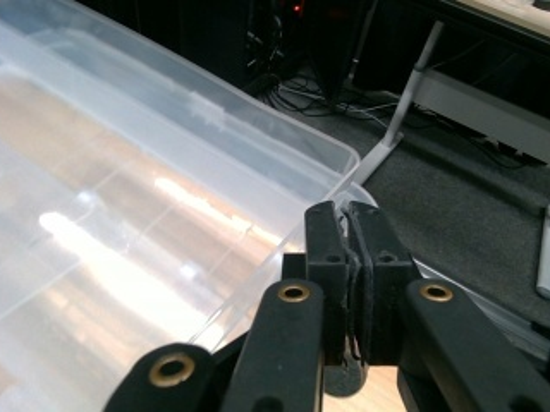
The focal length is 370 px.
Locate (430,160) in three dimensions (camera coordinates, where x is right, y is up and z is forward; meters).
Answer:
(0.686, 0.201, 1.587)

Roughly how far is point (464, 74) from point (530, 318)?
961 mm

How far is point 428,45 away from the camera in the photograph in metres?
1.26

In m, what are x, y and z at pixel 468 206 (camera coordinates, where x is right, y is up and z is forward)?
(0.771, -0.003, 1.420)

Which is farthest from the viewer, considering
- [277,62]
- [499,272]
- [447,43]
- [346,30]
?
[277,62]

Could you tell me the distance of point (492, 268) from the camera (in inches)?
48.32

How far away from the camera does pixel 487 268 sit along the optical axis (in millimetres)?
1225

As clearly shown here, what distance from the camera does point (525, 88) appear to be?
4.535 ft

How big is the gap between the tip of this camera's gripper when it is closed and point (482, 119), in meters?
1.45

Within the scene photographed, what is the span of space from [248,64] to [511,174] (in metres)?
1.26

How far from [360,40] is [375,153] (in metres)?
0.60

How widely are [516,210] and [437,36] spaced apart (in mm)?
766

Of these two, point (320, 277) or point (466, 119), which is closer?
point (320, 277)

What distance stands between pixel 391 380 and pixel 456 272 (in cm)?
105.1

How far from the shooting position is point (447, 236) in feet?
4.28

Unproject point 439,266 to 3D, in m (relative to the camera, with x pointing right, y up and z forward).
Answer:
(0.555, -0.206, 1.213)

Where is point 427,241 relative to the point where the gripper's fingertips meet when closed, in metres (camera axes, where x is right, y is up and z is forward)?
(0.521, -0.118, 1.169)

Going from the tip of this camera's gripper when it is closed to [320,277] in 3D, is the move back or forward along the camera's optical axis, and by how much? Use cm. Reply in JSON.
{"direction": "back", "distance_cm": 3.1}

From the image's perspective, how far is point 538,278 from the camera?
1186 millimetres

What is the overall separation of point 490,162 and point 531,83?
390 mm

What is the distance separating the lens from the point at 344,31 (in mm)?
1584

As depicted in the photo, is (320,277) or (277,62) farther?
(277,62)

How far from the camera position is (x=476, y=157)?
5.407ft

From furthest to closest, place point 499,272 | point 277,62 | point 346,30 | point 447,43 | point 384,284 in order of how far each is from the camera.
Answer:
point 277,62 → point 346,30 → point 447,43 → point 499,272 → point 384,284

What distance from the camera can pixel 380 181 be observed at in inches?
57.49

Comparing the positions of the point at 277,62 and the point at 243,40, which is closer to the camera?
the point at 243,40

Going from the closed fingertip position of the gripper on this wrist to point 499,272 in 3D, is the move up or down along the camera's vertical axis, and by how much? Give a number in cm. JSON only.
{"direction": "down", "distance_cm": 22.3}
